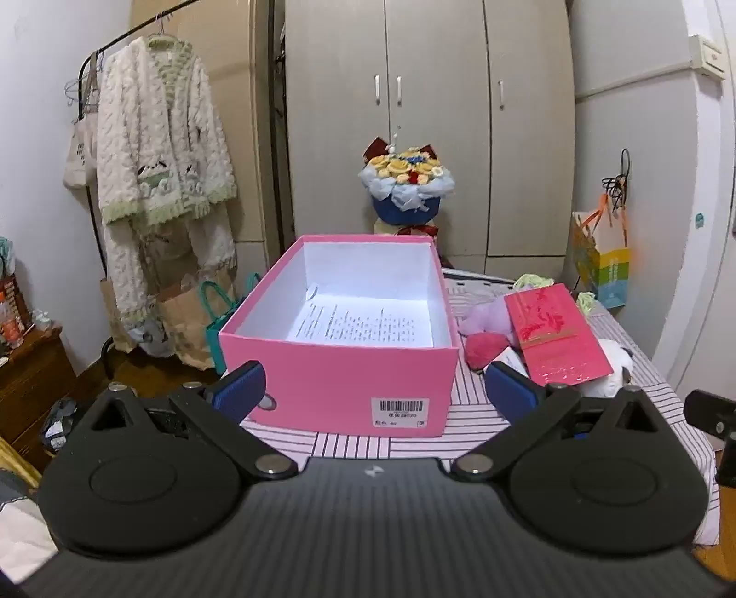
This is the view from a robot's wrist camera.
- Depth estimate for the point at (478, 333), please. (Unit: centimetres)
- 41.6 centimetres
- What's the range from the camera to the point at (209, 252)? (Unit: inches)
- 50.0 inches
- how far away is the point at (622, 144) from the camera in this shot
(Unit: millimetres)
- 764 millimetres
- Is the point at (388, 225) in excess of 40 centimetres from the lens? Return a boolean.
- true
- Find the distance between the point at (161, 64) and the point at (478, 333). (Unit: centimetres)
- 120.2 centimetres
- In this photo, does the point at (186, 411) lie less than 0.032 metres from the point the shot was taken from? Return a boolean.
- false
